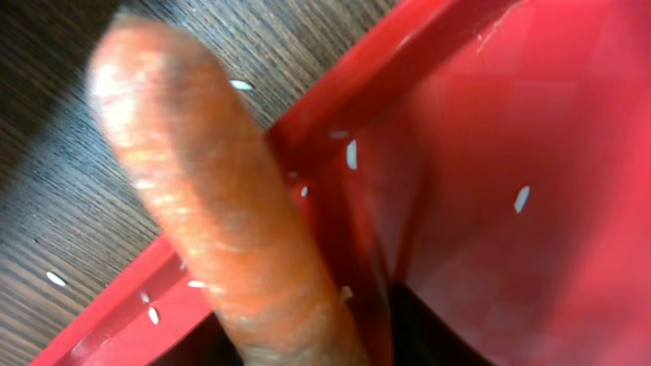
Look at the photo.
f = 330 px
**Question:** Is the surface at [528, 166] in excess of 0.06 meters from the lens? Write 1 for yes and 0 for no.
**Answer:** 1

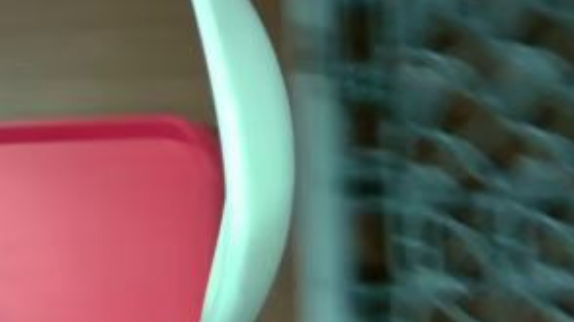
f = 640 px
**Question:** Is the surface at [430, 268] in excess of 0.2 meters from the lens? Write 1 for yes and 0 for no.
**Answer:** 1

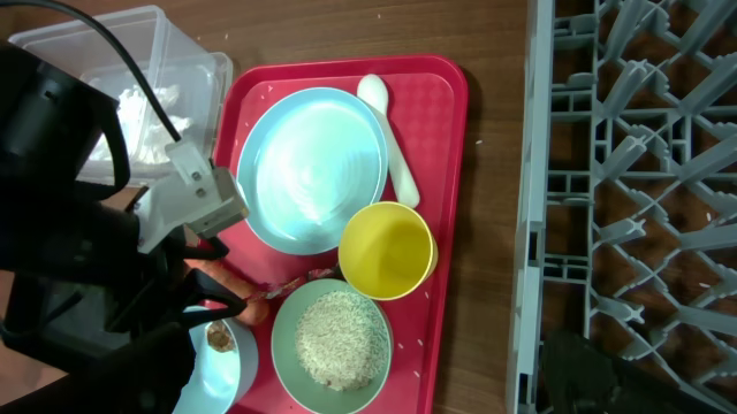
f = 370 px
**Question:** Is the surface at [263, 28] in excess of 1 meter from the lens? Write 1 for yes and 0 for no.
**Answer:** 0

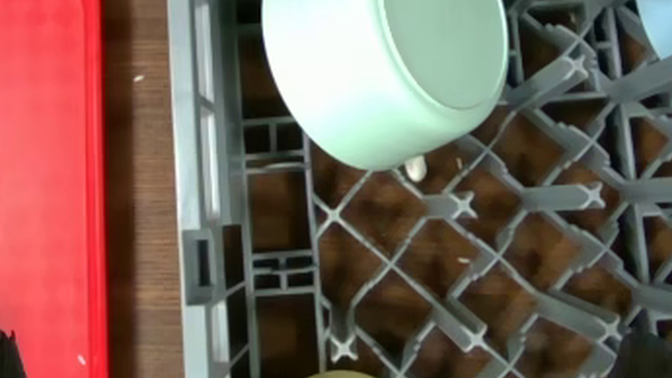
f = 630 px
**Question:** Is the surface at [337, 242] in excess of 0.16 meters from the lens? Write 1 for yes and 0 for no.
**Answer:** 1

